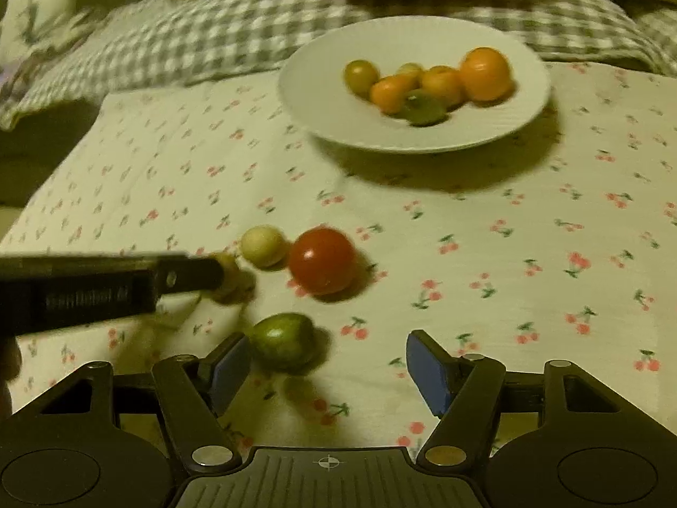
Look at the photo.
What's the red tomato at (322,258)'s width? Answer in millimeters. 35 millimeters
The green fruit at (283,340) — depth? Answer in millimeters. 175 millimeters
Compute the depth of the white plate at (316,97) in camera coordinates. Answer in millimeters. 294 millimeters
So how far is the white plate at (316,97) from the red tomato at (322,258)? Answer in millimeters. 154 millimeters
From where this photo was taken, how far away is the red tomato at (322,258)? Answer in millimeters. 198 millimeters
